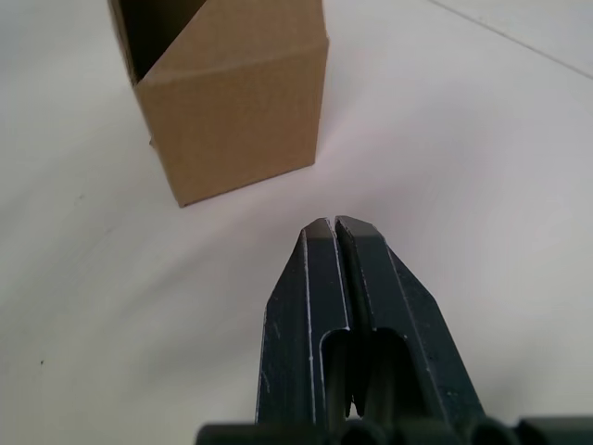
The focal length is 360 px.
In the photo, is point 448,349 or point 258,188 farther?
point 258,188

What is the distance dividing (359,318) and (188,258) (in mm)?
108

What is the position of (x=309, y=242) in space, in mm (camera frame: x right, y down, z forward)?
(3, 5, 76)

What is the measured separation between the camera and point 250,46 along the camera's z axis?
4.53 inches

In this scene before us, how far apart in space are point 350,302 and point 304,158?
114mm

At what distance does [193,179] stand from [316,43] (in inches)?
2.83

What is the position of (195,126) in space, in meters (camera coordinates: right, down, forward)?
(-0.036, -0.034, 0.130)

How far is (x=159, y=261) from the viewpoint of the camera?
0.500 feet

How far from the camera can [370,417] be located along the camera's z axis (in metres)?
0.065

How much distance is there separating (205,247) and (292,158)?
0.056 metres

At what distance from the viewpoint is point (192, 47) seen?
0.109 metres

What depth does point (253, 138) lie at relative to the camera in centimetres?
14.7

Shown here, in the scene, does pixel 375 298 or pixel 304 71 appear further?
pixel 304 71

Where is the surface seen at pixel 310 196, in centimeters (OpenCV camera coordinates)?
(0.7, -1.1, 17.1)

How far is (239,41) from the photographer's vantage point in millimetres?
113

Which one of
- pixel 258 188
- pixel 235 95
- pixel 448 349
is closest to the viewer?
pixel 448 349

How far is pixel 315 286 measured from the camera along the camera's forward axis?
0.065m

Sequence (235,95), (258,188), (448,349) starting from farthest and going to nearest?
(258,188) → (235,95) → (448,349)

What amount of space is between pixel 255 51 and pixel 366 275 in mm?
86

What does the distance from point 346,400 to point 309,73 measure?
109mm

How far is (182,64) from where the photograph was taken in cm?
11.0

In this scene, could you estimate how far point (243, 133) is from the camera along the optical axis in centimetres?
14.3
